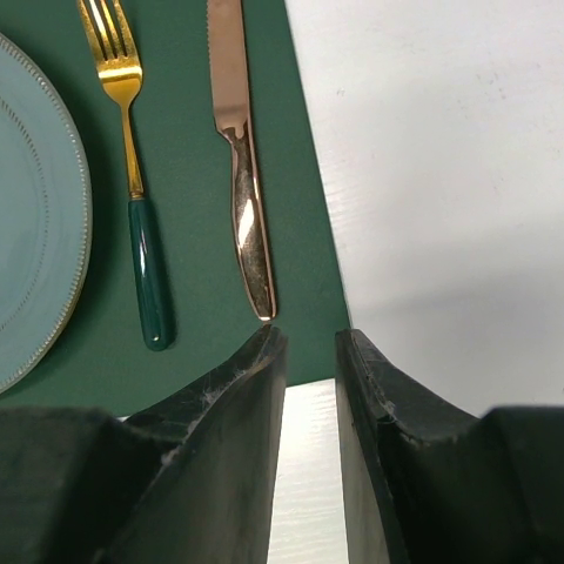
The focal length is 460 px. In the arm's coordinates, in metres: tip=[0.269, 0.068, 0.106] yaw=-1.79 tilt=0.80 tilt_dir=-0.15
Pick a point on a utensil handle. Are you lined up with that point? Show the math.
Utensil handle: at (250, 232)
Where the gripper would land if lowered straight down: (325, 300)
Gap right in the image ≈ -0.039 m
Gap up in the image ≈ 0.036 m
Image right, in the arm's axes = (cos(yaw), sin(yaw)) = (cos(-1.79), sin(-1.79)) = (-0.217, -0.976)
Image up, in the arm's axes = (-sin(yaw), cos(yaw)) = (0.976, -0.217)
Move = gap right × image right + gap up × image up = -0.039 × (-0.217, -0.976) + 0.036 × (0.976, -0.217) = (0.044, 0.030) m
New position = tip + move = (0.269, 0.068) + (0.044, 0.030) = (0.313, 0.098) m
Distance to move = √(0.044² + 0.030²) = 0.053 m
Lined up (within 0.02 m)? 0.053 ≥ 0.02, so no
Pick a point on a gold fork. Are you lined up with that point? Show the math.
Gold fork: at (114, 52)
Where the gripper would land if lowered straight down: (325, 300)
Gap right in the image ≈ -0.111 m
Gap up in the image ≈ 0.130 m
Image right, in the arm's axes = (cos(yaw), sin(yaw)) = (cos(-1.79), sin(-1.79)) = (-0.217, -0.976)
Image up, in the arm's axes = (-sin(yaw), cos(yaw)) = (0.976, -0.217)
Move = gap right × image right + gap up × image up = -0.111 × (-0.217, -0.976) + 0.130 × (0.976, -0.217) = (0.151, 0.080) m
New position = tip + move = (0.269, 0.068) + (0.151, 0.080) = (0.420, 0.148) m
Distance to move = √(0.151² + 0.080²) = 0.171 m
Lined up (within 0.02 m)? 0.171 ≥ 0.02, so no
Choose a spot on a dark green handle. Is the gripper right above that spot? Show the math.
Dark green handle: at (153, 299)
Where the gripper would land if lowered straight down: (325, 300)
Gap right in the image ≈ -0.090 m
Gap up in the image ≈ 0.001 m
Image right, in the arm's axes = (cos(yaw), sin(yaw)) = (cos(-1.79), sin(-1.79)) = (-0.217, -0.976)
Image up, in the arm's axes = (-sin(yaw), cos(yaw)) = (0.976, -0.217)
Move = gap right × image right + gap up × image up = -0.090 × (-0.217, -0.976) + 0.001 × (0.976, -0.217) = (0.021, 0.088) m
New position = tip + move = (0.269, 0.068) + (0.021, 0.088) = (0.290, 0.156) m
Distance to move = √(0.021² + 0.088²) = 0.090 m
Lined up (within 0.02 m)? 0.090 ≥ 0.02, so no
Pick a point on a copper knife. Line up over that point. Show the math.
Copper knife: at (229, 75)
Where the gripper would land if lowered straight down: (325, 300)
Gap right in the image ≈ -0.049 m
Gap up in the image ≈ 0.116 m
Image right, in the arm's axes = (cos(yaw), sin(yaw)) = (cos(-1.79), sin(-1.79)) = (-0.217, -0.976)
Image up, in the arm's axes = (-sin(yaw), cos(yaw)) = (0.976, -0.217)
Move = gap right × image right + gap up × image up = -0.049 × (-0.217, -0.976) + 0.116 × (0.976, -0.217) = (0.124, 0.023) m
New position = tip + move = (0.269, 0.068) + (0.124, 0.023) = (0.393, 0.091) m
Distance to move = √(0.124² + 0.023²) = 0.126 m
Lined up already (within 0.02 m)? 0.126 ≥ 0.02, so no
